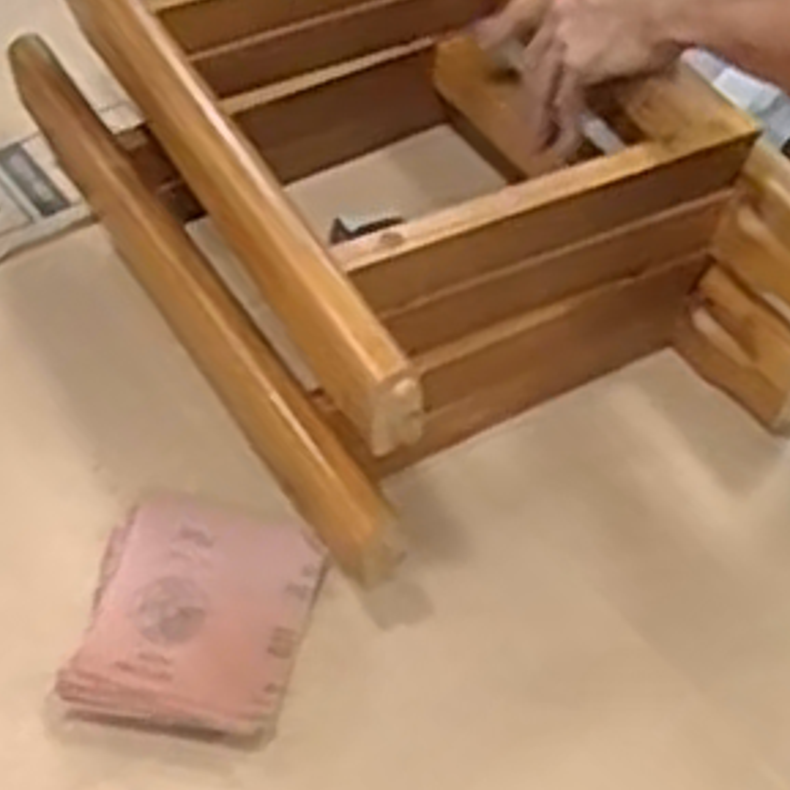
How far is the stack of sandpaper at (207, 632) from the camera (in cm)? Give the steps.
Opposite edges: (229, 508), (156, 730)
Actual size ≈ 13.6 cm
Size in pixels = √((229 − 156)² + (730 − 508)²) = 234 px
Focal length ≈ 1560 px
Distance from the camera = focal length × actual size / size in pixels = 1560 × 13.6 / 234 = 90.7 cm
